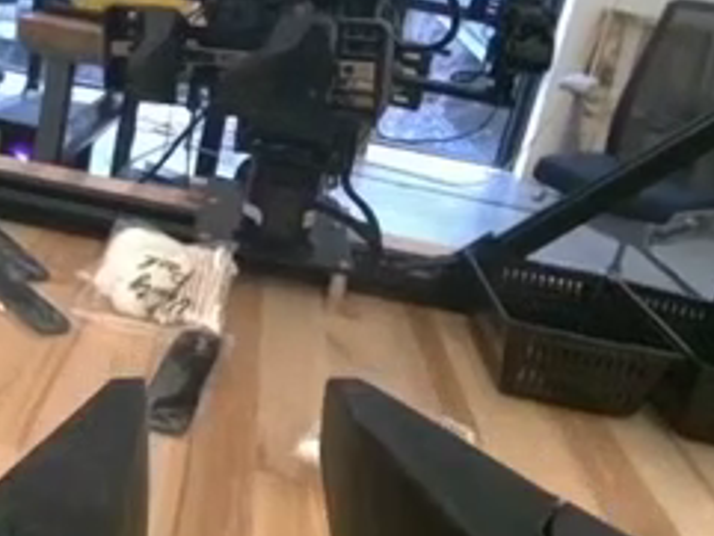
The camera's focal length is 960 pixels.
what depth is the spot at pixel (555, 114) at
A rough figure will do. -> 4.0 m.
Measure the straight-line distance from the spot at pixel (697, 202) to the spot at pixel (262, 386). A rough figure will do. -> 2.9 m.
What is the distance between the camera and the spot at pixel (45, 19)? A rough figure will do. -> 1.9 m.
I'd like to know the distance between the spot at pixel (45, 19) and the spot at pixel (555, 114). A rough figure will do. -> 2.5 m.
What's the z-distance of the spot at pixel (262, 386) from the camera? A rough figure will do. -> 0.6 m.
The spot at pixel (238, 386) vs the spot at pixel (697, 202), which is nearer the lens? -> The spot at pixel (238, 386).
